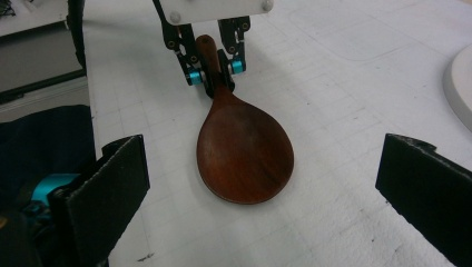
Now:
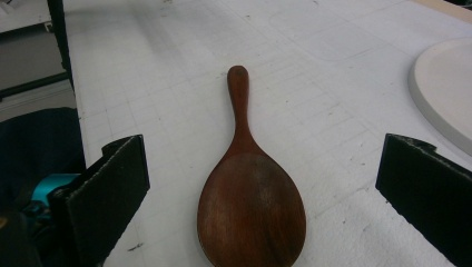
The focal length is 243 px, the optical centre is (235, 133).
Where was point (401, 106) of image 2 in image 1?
[435, 111]
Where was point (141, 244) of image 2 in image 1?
[152, 254]
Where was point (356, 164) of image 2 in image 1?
hidden
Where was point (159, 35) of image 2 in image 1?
hidden
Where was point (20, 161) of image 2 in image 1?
[35, 159]
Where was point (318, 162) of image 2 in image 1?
[343, 172]
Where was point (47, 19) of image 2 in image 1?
[66, 17]
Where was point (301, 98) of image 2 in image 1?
[323, 100]
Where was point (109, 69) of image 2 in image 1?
[123, 67]
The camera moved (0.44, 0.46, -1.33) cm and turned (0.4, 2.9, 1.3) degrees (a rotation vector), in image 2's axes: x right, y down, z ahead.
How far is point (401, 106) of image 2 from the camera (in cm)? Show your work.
Match in image 1: (435, 111)
Lens distortion: small
With the camera's turn undone = (435, 111) rotated by (-0.4, -2.9, -1.3) degrees = (415, 109)
Shift in x = 415 - 401 = 14 px
Pixels from centre = 415 - 235 = 180 px
Depth = (focal length · move right - pixels from centre · move ahead) / shift = (243 · 0.44 - 180 · (-1.33)) / 14 = (106.92 - (-239.4)) / 14 = 346.32 / 14 = 24.7 cm
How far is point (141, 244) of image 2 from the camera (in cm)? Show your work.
Match in image 1: (152, 254)
Lens distortion: small
With the camera's turn undone = (152, 254) rotated by (-0.4, -2.9, -1.3) degrees = (141, 260)
Shift in y = 260 - 244 = 16 px
Pixels from centre = 260 - 133 = 127 px
Depth = (focal length · move down - pixels from centre · move ahead) / shift = (243 · 0.46 - 127 · (-1.33)) / 16 = (111.78 - (-168.91)) / 16 = 280.69 / 16 = 17.5 cm
